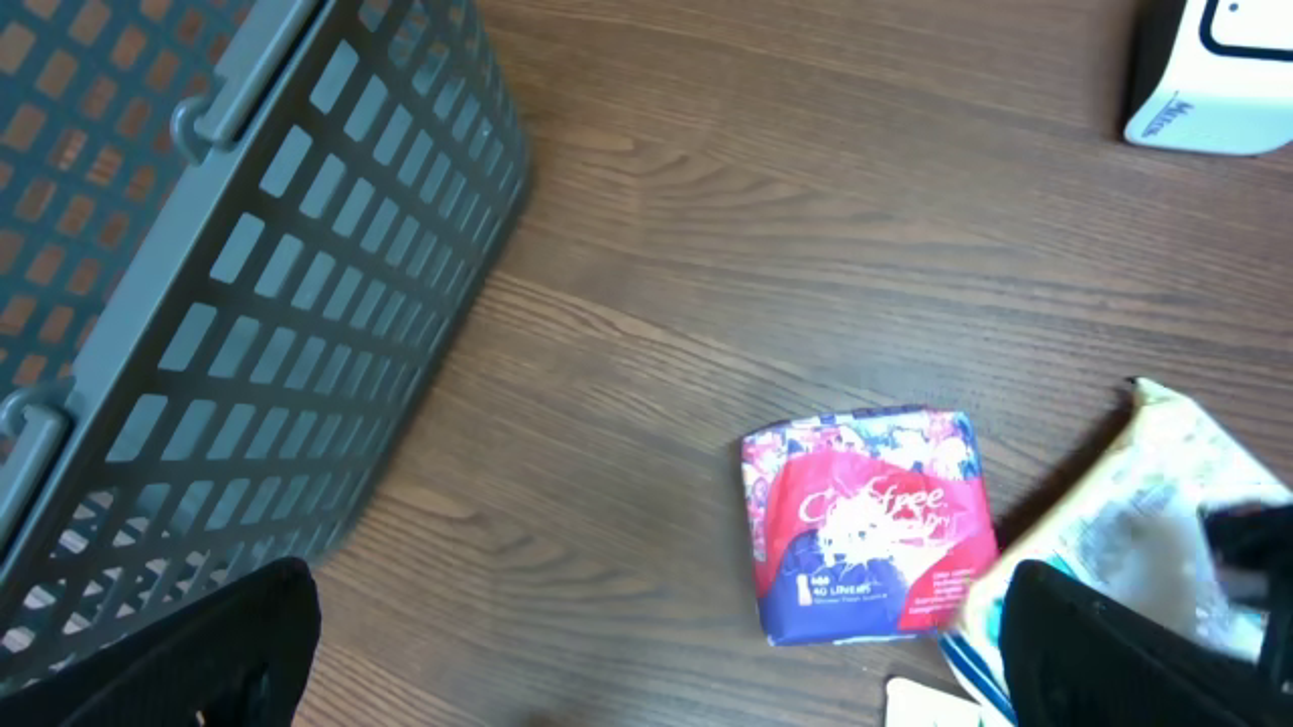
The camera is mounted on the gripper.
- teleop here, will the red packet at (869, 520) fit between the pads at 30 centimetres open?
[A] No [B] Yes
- [B] Yes
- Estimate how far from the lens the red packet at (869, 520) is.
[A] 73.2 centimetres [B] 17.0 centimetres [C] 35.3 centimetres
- [C] 35.3 centimetres
